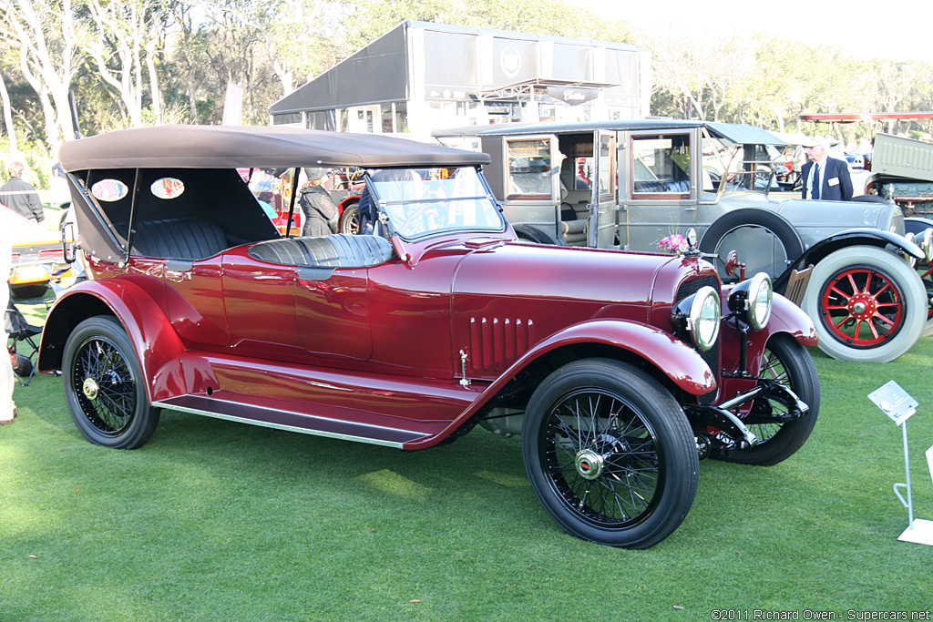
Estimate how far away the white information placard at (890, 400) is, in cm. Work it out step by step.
Opposite edges: (879, 387), (910, 416)
Actual span ≈ 17.8 cm
Span in the image = √((910 − 879)² + (416 − 387)²) = 42 px
Focal length ≈ 800 px
Distance = focal length × actual span / span in the image = 800 × 17.8 / 42 = 339.0 cm
